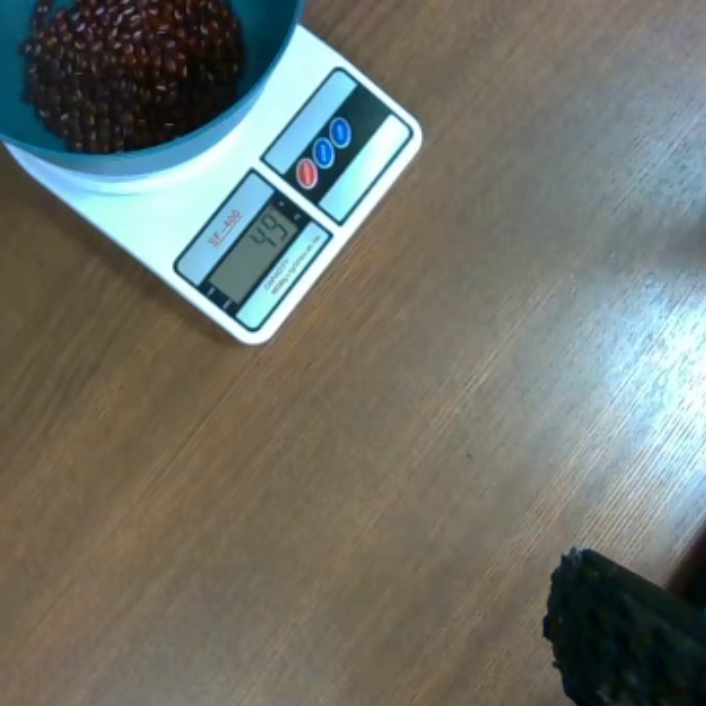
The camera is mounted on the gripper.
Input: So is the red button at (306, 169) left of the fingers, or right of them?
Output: From what I can see, right.
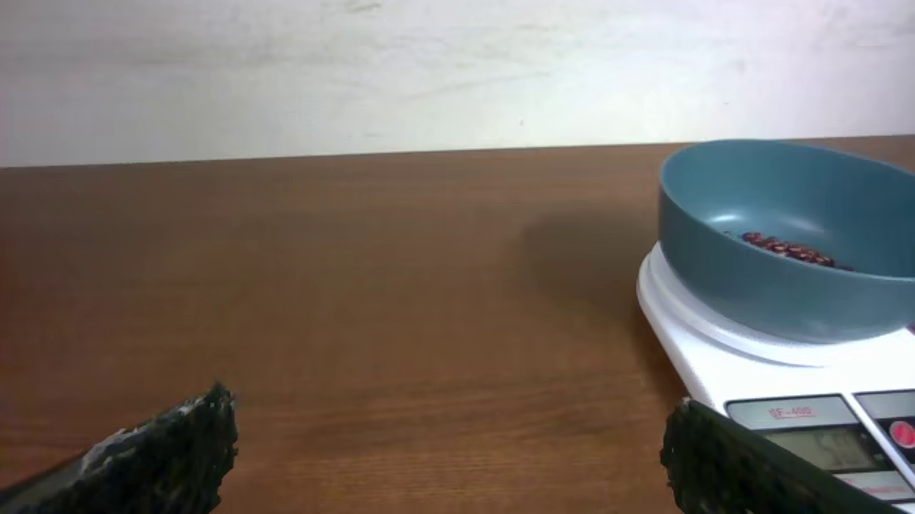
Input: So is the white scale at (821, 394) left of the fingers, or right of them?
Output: From what I can see, right.
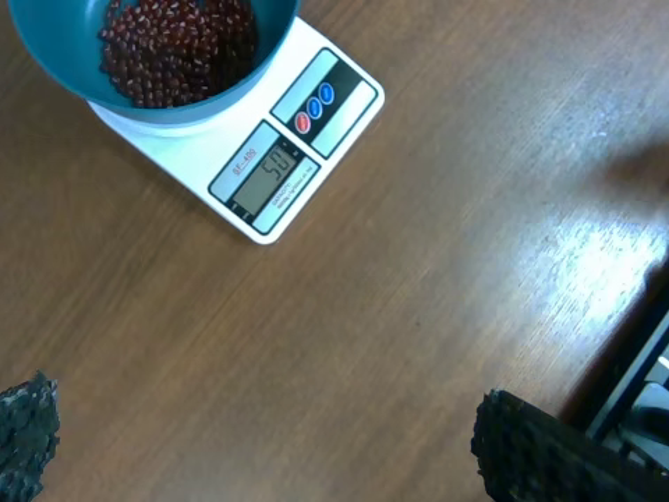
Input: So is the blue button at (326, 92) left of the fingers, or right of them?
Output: From what I can see, right.
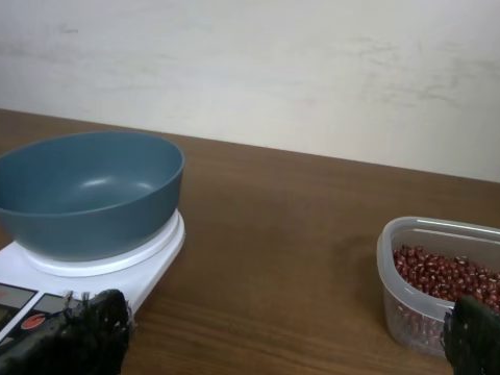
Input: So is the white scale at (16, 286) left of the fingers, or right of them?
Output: From what I can see, left.
